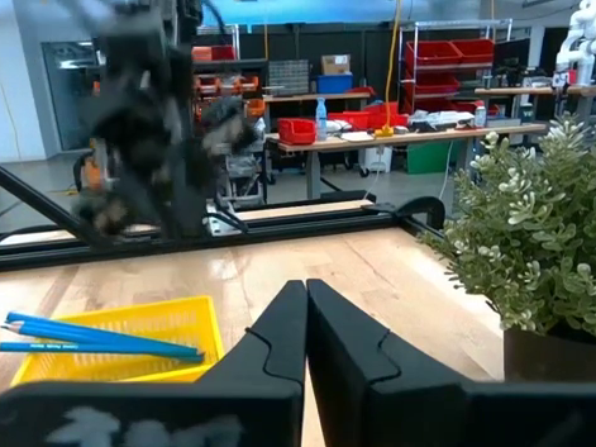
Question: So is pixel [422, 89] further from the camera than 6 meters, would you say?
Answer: No

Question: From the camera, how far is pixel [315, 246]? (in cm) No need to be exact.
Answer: It's about 66 centimeters away.

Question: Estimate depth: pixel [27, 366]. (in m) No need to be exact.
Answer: Looks like 0.29 meters.

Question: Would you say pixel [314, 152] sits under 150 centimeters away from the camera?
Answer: No

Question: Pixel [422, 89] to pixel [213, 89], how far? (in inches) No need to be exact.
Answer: ~128 inches

